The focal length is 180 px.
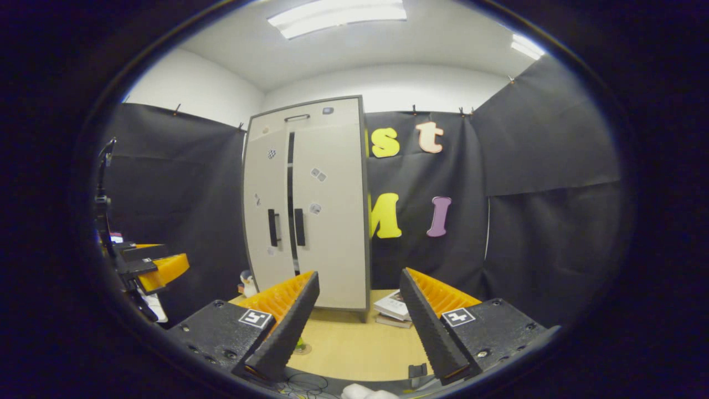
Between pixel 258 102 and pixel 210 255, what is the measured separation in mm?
2147

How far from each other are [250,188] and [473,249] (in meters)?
1.396

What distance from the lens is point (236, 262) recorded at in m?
1.056

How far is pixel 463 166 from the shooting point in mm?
1055

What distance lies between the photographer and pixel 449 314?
0.214ft

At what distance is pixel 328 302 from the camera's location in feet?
2.029

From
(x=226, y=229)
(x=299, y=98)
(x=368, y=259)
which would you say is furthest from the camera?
(x=299, y=98)

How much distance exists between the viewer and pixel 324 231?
2.037ft

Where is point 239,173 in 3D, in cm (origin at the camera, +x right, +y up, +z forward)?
(-92.5, 27.0, 117.7)

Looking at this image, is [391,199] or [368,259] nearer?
[368,259]

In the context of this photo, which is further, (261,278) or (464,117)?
(464,117)

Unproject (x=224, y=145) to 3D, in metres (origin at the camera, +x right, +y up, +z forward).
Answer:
(-1.017, 0.512, 1.024)

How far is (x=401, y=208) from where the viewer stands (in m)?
1.107

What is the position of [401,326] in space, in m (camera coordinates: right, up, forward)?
(0.195, -0.586, 0.553)

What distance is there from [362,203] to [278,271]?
47.7 centimetres

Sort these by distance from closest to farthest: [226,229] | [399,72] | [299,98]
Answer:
1. [226,229]
2. [399,72]
3. [299,98]

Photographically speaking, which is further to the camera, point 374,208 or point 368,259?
point 374,208

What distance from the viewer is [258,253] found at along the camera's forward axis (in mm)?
657

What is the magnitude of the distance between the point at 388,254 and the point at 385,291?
284 millimetres

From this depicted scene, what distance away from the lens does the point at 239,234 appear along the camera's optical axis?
3.706 feet

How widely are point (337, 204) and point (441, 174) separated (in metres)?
0.821

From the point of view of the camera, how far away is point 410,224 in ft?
3.616

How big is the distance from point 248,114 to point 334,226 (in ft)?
6.897
